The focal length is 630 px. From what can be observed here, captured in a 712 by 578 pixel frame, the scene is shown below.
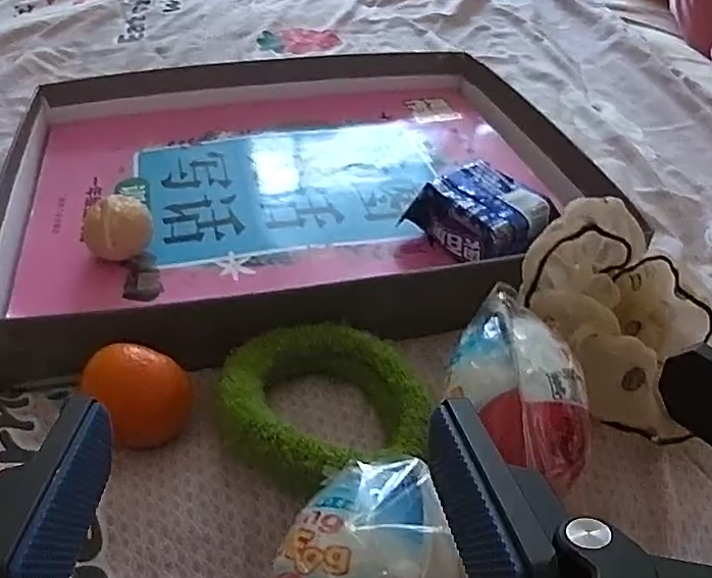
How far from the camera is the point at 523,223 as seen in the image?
0.279 metres

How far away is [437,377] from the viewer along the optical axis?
0.803ft

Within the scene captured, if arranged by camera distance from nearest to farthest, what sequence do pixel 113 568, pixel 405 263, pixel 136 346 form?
pixel 113 568
pixel 136 346
pixel 405 263

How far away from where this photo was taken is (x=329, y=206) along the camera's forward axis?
1.061ft

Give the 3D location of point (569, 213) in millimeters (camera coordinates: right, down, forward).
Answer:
(79, -26, 220)

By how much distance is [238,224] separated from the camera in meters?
0.306

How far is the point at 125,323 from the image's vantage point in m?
0.217

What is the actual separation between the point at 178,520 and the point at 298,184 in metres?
0.199

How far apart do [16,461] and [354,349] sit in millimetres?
130

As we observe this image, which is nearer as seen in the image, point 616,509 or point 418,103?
point 616,509

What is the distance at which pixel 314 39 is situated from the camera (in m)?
0.509

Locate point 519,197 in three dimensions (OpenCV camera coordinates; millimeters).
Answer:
(79, -43, 293)

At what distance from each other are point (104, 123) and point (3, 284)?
0.168 meters

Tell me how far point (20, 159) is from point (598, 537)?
33.3 centimetres

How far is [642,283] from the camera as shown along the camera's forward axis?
0.775 feet

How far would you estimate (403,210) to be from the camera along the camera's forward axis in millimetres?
328

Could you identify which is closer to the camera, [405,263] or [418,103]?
[405,263]

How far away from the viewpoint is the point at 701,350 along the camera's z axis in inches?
4.58

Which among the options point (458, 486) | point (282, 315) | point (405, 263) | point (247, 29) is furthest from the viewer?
point (247, 29)

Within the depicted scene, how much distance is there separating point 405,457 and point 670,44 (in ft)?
2.241

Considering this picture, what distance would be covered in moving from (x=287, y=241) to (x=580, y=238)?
0.139m

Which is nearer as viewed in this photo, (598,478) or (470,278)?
(598,478)

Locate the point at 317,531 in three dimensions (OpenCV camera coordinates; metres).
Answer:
(-0.009, 0.062, 0.154)
